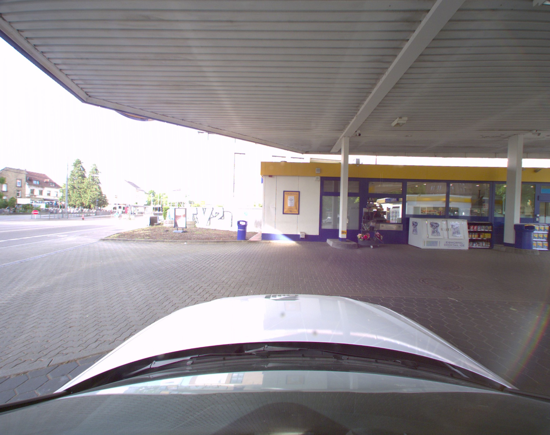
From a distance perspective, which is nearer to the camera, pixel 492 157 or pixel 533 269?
pixel 533 269

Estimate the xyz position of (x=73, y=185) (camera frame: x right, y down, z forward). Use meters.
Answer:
(-62.26, -9.29, 62.53)

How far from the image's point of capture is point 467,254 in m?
7.29

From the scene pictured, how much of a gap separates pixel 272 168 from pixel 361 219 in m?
4.58

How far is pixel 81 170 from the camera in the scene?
2547 inches

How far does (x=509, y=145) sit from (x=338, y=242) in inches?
318

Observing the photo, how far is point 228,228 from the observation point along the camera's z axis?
16.0 m

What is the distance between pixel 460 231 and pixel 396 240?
2.28 meters

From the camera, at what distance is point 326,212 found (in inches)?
370

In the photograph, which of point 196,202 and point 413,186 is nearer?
point 413,186

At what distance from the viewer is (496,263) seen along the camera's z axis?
6282 millimetres

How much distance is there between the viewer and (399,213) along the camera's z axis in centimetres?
946

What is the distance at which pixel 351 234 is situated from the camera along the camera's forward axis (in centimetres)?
930

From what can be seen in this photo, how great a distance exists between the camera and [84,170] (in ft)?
214

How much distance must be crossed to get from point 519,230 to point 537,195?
9.05ft

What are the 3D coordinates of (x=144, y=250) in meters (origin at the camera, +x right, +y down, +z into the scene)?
(-5.34, 1.35, 8.15)

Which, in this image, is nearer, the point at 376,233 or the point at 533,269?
the point at 533,269

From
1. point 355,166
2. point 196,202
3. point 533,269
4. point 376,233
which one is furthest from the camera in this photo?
point 196,202

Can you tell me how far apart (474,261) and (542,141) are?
7.49 m

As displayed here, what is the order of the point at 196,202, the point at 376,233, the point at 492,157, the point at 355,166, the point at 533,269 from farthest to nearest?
the point at 196,202, the point at 492,157, the point at 355,166, the point at 376,233, the point at 533,269

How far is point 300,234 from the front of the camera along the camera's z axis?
928 centimetres

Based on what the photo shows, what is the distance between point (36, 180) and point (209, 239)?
9176cm

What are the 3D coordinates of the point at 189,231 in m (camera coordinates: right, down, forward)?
(-6.03, 1.02, 13.92)
